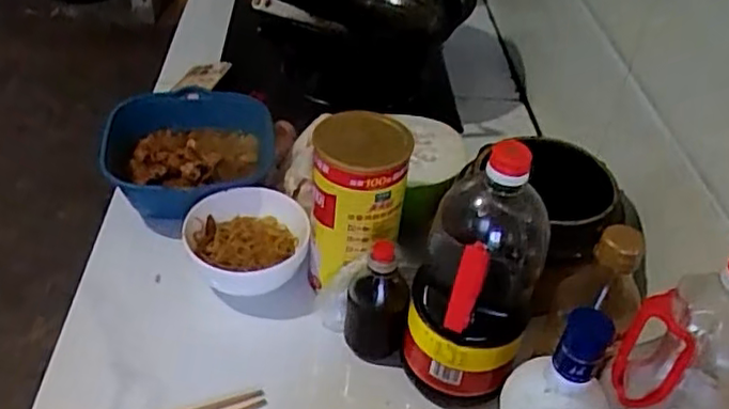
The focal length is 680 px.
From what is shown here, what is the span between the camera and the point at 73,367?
0.678m

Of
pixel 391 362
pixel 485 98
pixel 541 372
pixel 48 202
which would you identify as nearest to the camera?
pixel 541 372

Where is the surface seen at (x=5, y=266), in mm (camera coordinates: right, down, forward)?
(-863, 149, 1633)

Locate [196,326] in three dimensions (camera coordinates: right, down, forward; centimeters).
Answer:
(-18.5, 13.4, 75.1)

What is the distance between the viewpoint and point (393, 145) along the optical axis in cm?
69.3

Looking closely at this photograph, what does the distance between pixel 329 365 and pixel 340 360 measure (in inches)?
0.56

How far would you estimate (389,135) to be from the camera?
2.349 feet

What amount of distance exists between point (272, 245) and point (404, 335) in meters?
0.205

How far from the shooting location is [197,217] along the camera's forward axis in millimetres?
805

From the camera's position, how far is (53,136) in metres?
1.905

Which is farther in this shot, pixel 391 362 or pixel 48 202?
pixel 48 202

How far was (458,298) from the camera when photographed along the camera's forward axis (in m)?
0.618

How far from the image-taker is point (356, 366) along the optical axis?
0.726 meters

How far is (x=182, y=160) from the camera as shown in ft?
2.903

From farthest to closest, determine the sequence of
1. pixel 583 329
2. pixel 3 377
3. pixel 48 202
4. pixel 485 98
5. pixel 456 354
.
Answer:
1. pixel 48 202
2. pixel 3 377
3. pixel 485 98
4. pixel 456 354
5. pixel 583 329

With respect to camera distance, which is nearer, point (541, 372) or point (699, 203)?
point (541, 372)

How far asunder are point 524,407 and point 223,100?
1.948 feet

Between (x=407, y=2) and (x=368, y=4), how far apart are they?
72 mm

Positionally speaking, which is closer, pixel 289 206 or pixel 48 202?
pixel 289 206

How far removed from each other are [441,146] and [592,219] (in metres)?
0.241

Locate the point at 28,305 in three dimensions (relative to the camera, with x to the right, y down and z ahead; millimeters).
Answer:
(-768, 232, 1553)

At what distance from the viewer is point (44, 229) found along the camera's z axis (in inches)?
66.89

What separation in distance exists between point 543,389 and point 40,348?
4.213 ft
